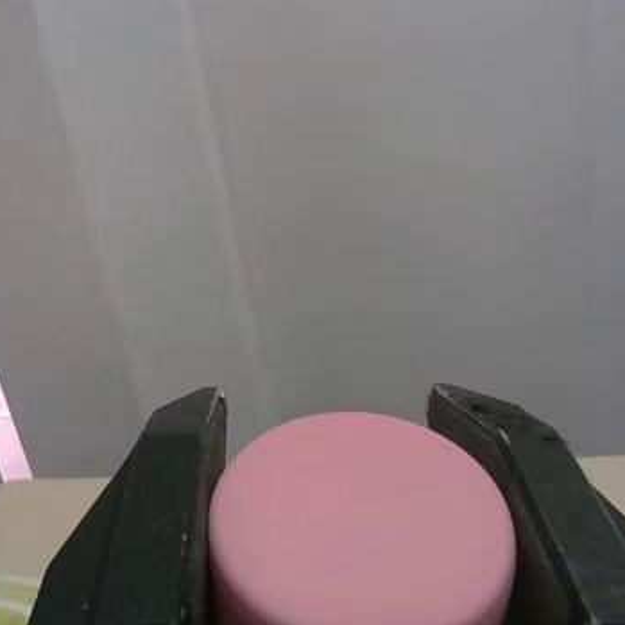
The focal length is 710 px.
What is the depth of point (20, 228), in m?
0.785
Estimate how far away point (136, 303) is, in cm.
83.2
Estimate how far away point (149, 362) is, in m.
0.853
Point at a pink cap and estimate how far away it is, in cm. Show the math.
Location: (362, 530)
Edges: (214, 584), (513, 584)
Size in the image = 513 - 214 = 299 px
True size ~ 2.8 cm
Depth = focal length * true size / size in the image = 710 * 2.8 / 299 = 6.6 cm
